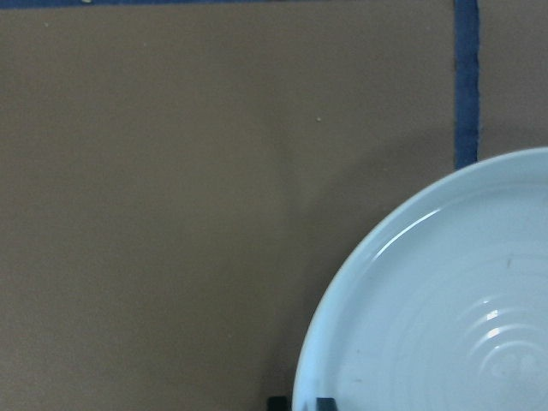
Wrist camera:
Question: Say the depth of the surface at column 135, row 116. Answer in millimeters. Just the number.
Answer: 146

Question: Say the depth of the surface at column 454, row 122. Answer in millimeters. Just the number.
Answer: 152

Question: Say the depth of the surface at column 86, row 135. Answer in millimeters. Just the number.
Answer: 146

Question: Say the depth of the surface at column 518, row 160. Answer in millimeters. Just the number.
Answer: 143

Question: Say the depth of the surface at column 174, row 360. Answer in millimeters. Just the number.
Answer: 156

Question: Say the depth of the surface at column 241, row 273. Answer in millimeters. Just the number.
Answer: 154

